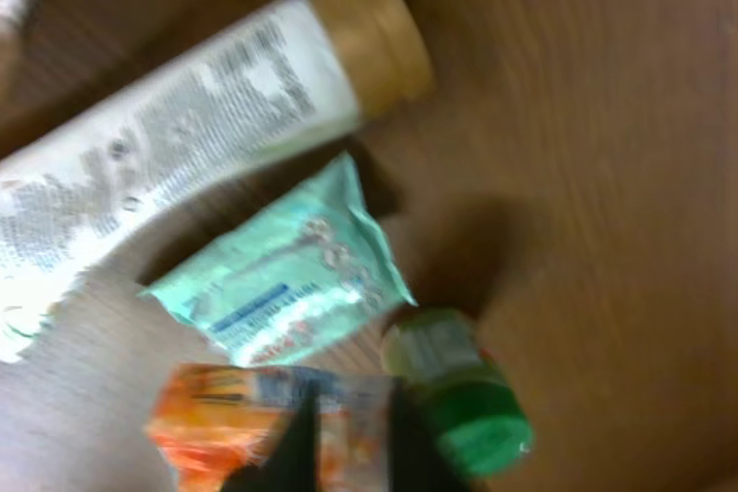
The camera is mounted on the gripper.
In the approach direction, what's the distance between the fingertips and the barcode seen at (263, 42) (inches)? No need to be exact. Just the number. 3
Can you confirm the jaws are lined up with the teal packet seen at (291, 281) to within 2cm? no
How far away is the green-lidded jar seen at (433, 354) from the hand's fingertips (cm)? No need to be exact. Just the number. 17
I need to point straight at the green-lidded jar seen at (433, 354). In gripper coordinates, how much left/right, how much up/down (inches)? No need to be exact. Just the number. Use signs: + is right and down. (2, 4)
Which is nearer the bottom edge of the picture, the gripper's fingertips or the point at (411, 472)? the point at (411, 472)
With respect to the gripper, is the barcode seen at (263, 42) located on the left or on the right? left
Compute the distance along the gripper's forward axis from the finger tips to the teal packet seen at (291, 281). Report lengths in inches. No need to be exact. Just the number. 4
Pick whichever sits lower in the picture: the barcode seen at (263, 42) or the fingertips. the fingertips
